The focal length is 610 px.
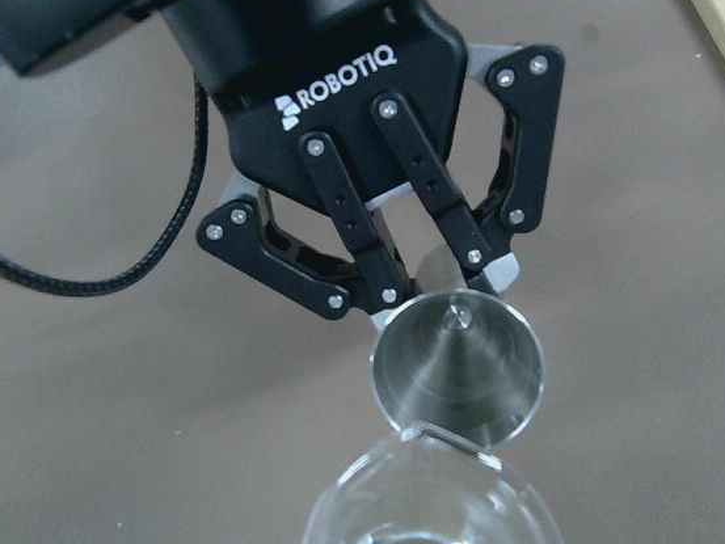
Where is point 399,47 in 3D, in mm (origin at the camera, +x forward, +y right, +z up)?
(186, 11, 70)

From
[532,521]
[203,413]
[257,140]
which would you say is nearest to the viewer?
[257,140]

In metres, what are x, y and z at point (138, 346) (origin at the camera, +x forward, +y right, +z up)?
(0.395, -0.145, -0.048)

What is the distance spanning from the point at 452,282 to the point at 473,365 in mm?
35

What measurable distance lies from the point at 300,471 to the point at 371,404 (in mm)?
56

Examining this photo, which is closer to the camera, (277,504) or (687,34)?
(277,504)

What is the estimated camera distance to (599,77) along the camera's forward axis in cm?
39.0

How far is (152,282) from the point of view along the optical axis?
0.407m

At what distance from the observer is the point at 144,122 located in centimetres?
44.7

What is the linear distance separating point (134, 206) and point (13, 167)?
0.112m

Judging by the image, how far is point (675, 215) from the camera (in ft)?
1.166

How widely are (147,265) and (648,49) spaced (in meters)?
0.338

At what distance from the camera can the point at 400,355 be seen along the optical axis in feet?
0.626

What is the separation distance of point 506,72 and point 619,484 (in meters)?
0.238

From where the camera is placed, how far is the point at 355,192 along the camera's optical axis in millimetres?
200

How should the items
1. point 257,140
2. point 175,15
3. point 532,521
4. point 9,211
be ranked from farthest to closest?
point 9,211
point 532,521
point 257,140
point 175,15

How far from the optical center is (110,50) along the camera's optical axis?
47.3cm

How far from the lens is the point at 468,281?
0.706ft

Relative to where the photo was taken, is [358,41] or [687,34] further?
[687,34]

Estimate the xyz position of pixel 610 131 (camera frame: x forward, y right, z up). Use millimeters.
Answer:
(378, 156, 88)

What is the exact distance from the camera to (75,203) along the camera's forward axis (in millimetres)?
437

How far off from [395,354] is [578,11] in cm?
32.8

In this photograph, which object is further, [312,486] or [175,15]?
[312,486]
